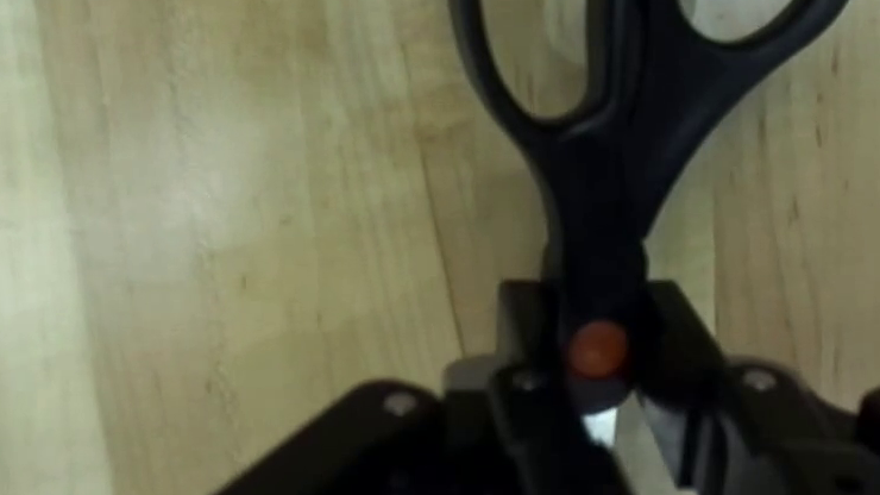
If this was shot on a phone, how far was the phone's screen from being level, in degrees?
14
